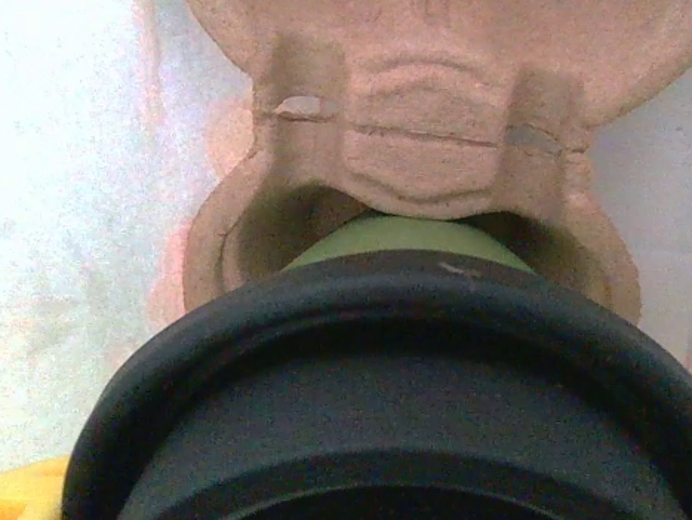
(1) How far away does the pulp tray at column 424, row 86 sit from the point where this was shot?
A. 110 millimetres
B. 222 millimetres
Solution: A.
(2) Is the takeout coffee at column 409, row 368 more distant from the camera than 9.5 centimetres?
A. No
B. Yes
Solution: A.
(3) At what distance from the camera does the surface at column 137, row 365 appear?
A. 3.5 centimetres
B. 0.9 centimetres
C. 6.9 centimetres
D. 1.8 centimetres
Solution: C.
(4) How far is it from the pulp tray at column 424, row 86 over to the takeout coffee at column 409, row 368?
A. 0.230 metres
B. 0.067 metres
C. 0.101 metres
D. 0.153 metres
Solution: B.
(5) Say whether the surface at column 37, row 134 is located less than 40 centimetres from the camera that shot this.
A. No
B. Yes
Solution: B.
